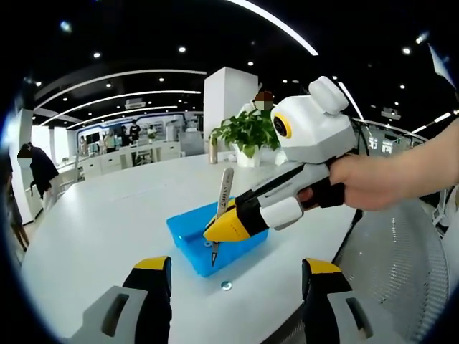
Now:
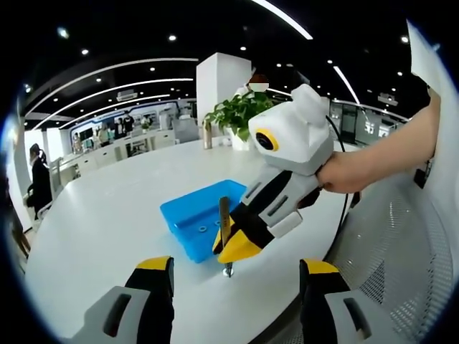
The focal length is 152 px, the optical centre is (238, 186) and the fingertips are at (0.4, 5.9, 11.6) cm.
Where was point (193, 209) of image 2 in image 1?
[198, 225]
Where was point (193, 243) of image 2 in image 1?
[199, 257]
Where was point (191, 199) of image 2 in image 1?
[197, 214]
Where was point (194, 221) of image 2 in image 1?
[200, 235]
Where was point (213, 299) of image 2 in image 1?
[217, 311]
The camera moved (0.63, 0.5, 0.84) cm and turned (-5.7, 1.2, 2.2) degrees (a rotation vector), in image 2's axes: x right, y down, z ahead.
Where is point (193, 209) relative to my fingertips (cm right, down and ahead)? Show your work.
Match in image 1: (198, 225)
Lens distortion: small
Without the rotation = (198, 225) rotated by (5.7, -1.2, -2.2) degrees = (197, 211)
Parallax in x = 197 - 193 = 4 px, too small to triangulate
Estimated depth ≈ 29.5 cm
Right of the camera ≈ -9.2 cm
Down from the camera ≈ 4.7 cm
Offset = (right, down, depth) - fingertips = (-9.2, 4.7, 29.5) - (0.4, 5.9, 11.6) = (-9.6, -1.2, 17.9) cm
If I closed now, would that point be between the fingertips? no
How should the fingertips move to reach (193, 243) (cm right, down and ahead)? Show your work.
Match in image 1: (199, 257)
Lens distortion: small
Without the rotation = (199, 257) rotated by (5.7, -1.2, -2.2) degrees = (200, 241)
Parallax in x = 200 - 193 = 7 px, too small to triangulate
Estimated depth ≈ 17.9 cm
Right of the camera ≈ -5.8 cm
Down from the camera ≈ 7.3 cm
Offset = (right, down, depth) - fingertips = (-5.8, 7.3, 17.9) - (0.4, 5.9, 11.6) = (-6.2, 1.4, 6.3) cm
If I closed now, would that point be between the fingertips? no
